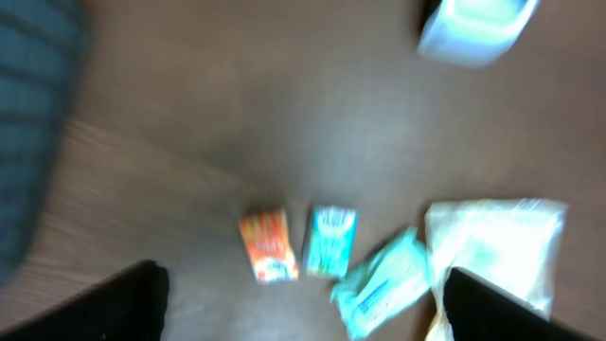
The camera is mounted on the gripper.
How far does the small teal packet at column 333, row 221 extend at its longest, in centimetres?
8
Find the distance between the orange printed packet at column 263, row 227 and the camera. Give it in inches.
13
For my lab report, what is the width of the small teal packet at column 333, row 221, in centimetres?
5
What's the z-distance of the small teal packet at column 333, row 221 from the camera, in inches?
13
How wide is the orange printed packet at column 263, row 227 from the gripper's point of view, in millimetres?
46
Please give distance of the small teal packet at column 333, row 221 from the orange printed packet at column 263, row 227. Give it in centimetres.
8
